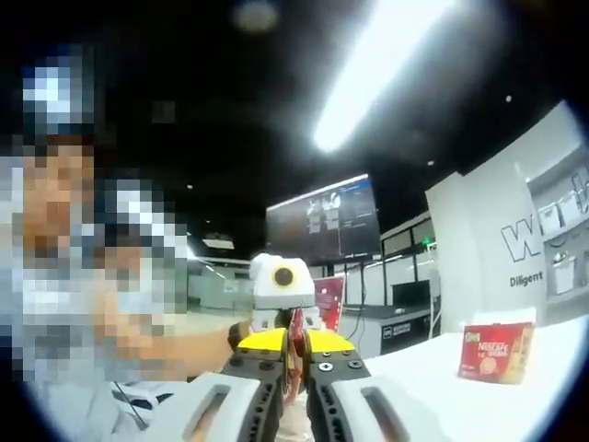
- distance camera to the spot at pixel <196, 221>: 382.2 centimetres
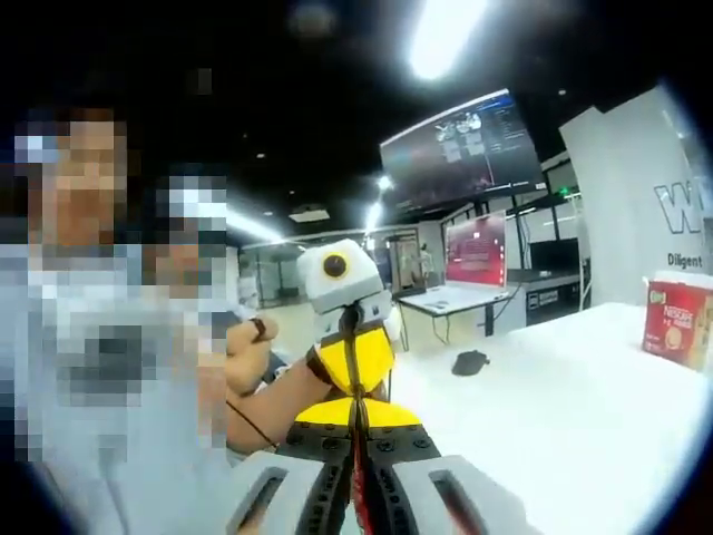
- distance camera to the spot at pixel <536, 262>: 286.0 centimetres
